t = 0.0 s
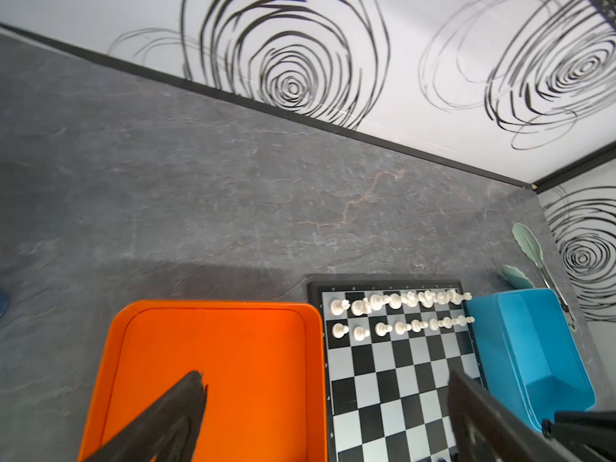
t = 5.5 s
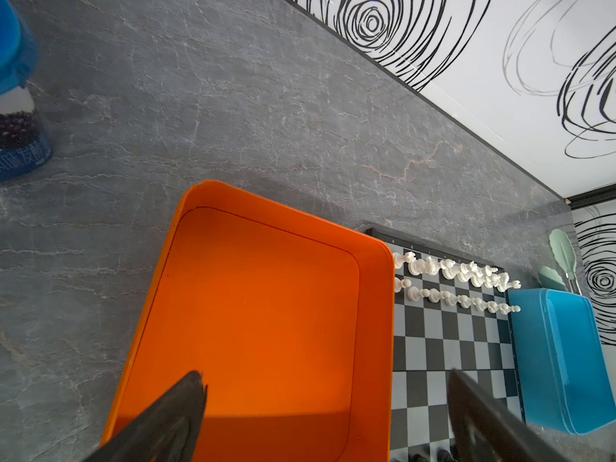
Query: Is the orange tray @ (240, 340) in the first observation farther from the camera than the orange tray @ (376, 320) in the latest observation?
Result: yes
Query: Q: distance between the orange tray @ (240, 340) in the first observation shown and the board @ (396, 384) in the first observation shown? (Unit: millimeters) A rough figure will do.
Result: 203 millimeters
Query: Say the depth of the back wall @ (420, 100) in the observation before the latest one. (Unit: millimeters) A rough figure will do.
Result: 469 millimeters
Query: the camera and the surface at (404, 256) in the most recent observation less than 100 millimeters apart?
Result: no
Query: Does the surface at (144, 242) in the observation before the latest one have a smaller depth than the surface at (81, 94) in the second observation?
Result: no
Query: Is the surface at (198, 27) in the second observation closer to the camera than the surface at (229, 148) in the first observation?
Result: yes
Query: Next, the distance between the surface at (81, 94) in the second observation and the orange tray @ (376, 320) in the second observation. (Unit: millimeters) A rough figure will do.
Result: 296 millimeters
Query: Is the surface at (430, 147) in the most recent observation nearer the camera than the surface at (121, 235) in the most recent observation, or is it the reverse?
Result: the surface at (121, 235) in the most recent observation
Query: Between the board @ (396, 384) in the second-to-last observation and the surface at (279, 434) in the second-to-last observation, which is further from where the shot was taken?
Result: the board @ (396, 384) in the second-to-last observation
